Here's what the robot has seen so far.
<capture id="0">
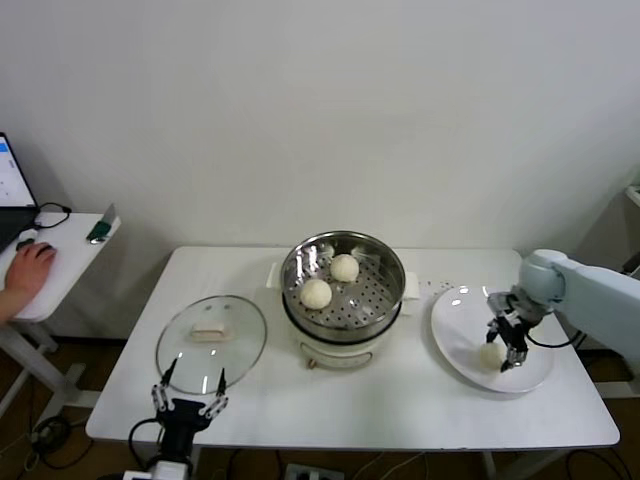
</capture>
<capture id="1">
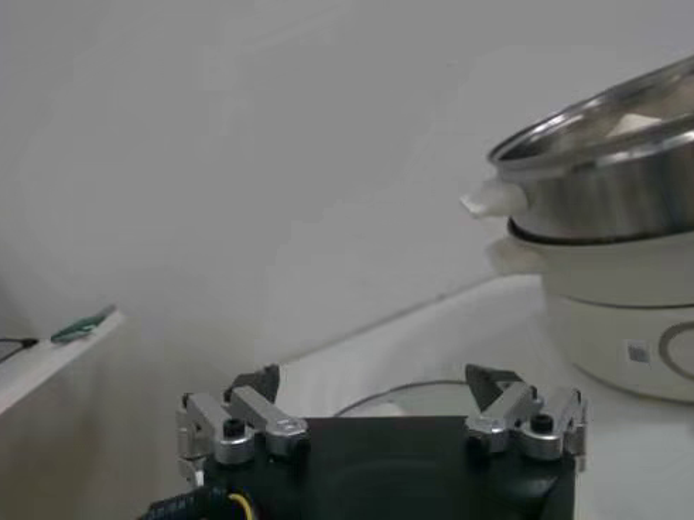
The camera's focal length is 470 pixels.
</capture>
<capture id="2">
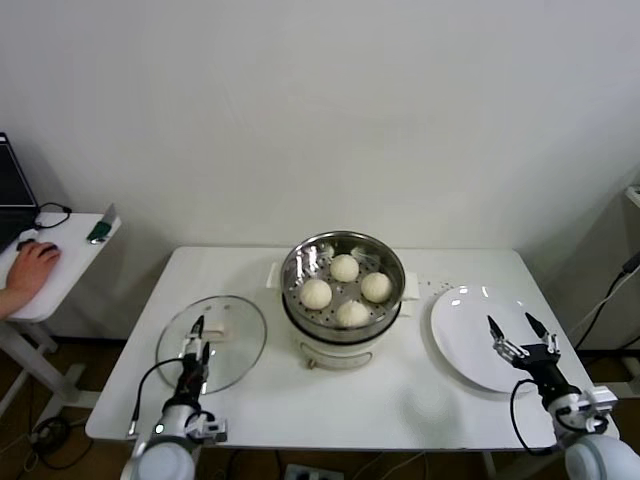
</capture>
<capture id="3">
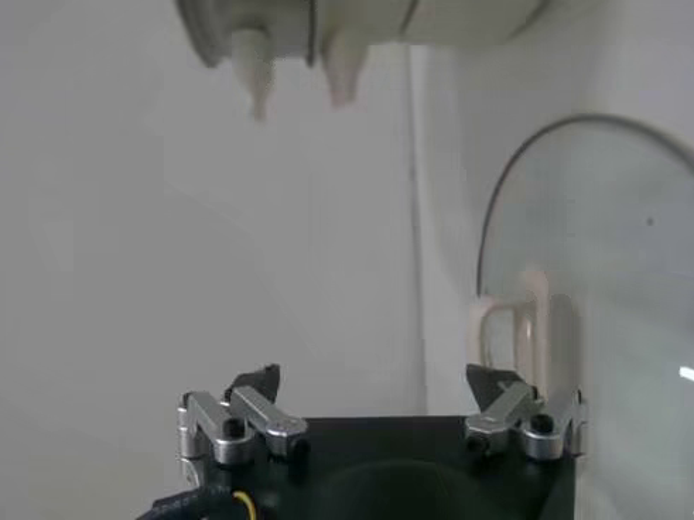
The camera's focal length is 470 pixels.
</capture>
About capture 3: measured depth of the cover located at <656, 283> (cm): 22.1
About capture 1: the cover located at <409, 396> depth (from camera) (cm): 52.4
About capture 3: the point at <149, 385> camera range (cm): 62.7
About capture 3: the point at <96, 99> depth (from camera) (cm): 56.9
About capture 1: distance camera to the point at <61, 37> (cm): 66.7
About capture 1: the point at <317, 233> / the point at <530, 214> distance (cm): 40.2
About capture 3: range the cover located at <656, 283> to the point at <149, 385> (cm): 60.4
